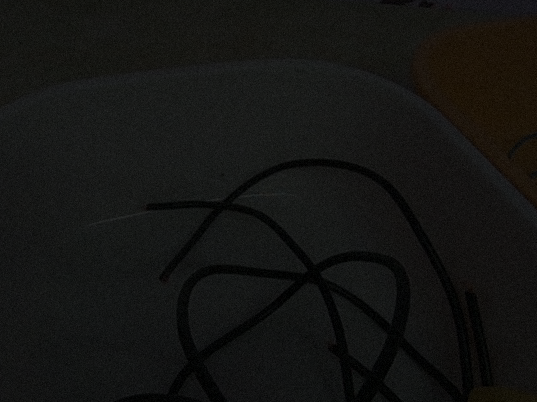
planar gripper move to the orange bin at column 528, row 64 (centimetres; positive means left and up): [-15.2, 1.9]
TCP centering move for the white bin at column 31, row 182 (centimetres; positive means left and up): [5.9, 0.0]
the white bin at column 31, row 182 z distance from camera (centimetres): 17.1
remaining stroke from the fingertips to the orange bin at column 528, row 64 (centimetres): 18.3
